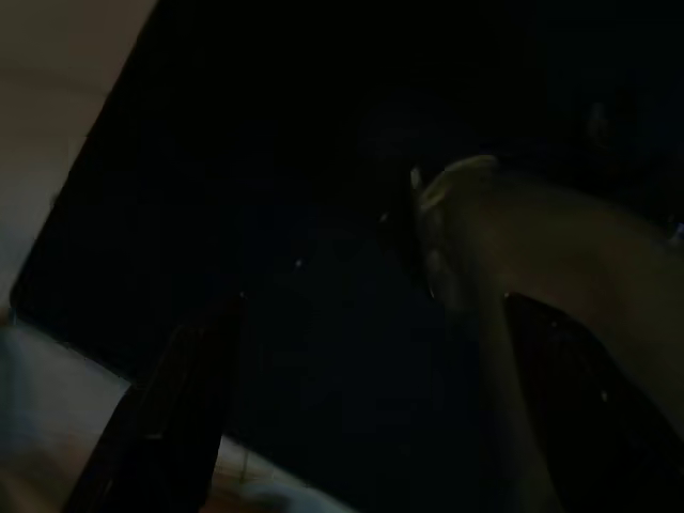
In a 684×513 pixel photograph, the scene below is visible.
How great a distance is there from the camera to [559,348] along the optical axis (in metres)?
0.081

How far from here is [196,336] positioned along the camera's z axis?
3.15 inches

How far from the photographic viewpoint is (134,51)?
1.679ft

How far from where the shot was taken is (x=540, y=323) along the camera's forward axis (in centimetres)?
9.0

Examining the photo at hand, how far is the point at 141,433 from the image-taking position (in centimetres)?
6.3

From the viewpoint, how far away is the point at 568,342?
3.13 inches

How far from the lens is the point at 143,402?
0.067 meters
